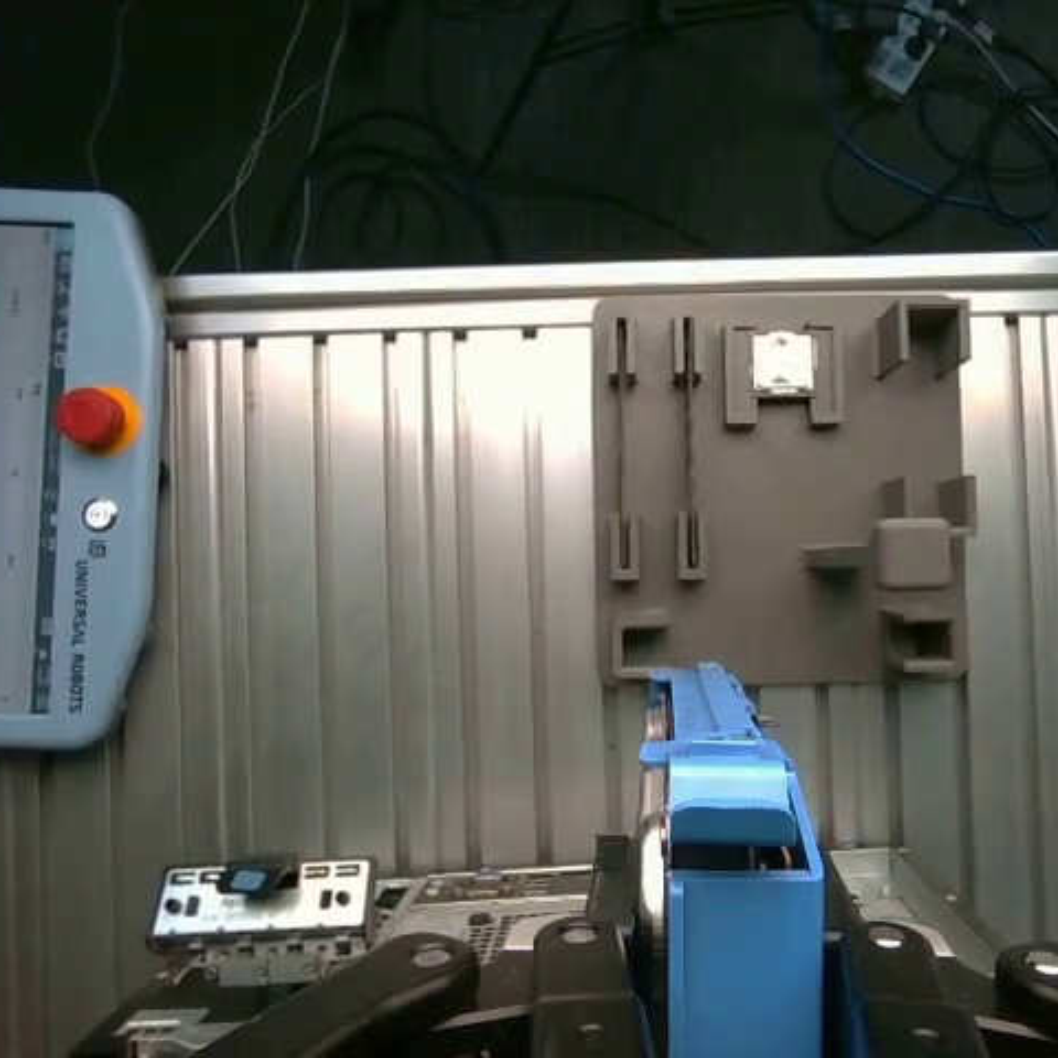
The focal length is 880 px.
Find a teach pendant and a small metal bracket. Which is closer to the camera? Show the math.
Teach pendant: pixel (34, 463), depth ≈ 45.6 cm
Small metal bracket: pixel (265, 904), depth ≈ 35.5 cm
Depths: 35.5 < 45.6
Closer to the camera: small metal bracket
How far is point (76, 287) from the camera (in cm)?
45.6
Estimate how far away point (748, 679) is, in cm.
48.2
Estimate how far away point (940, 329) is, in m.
0.475
